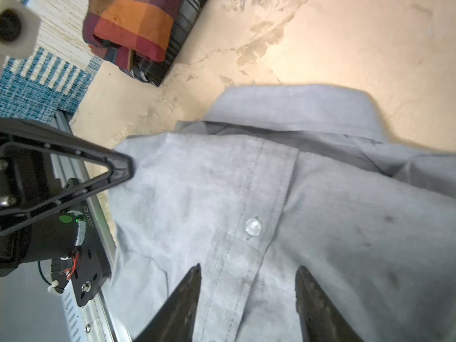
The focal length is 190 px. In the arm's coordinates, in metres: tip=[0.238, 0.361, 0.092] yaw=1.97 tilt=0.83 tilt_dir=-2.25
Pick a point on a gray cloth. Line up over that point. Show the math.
Gray cloth: at (290, 159)
Going straight down, the gripper lands at: (271, 265)
Gap right in the image ≈ 0.016 m
Gap up in the image ≈ 0.065 m
Image right, in the arm's axes = (cos(yaw), sin(yaw)) = (cos(1.97), sin(1.97)) = (-0.389, 0.921)
Image up, in the arm's axes = (-sin(yaw), cos(yaw)) = (-0.921, -0.389)
Move = gap right × image right + gap up × image up = 0.016 × (-0.389, 0.921) + 0.065 × (-0.921, -0.389) = (-0.066, -0.011) m
New position = tip + move = (0.238, 0.361) + (-0.066, -0.011) = (0.172, 0.350) m
Distance to move = √((-0.066)² + (-0.011)²) = 0.067 m
Already lined up (within 0.02 m)? 0.067 ≥ 0.02, so no
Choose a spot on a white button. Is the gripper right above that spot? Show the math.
White button: at (254, 226)
Going straight down, the gripper lands at: (271, 265)
Gap right in the image ≈ -0.010 m
Gap up in the image ≈ 0.024 m
Image right, in the arm's axes = (cos(yaw), sin(yaw)) = (cos(1.97), sin(1.97)) = (-0.389, 0.921)
Image up, in the arm's axes = (-sin(yaw), cos(yaw)) = (-0.921, -0.389)
Move = gap right × image right + gap up × image up = -0.010 × (-0.389, 0.921) + 0.024 × (-0.921, -0.389) = (-0.018, -0.019) m
New position = tip + move = (0.238, 0.361) + (-0.018, -0.019) = (0.220, 0.342) m
Distance to move = √((-0.018)² + (-0.019)²) = 0.026 m
Lined up (within 0.02 m)? 0.026 ≥ 0.02, so no
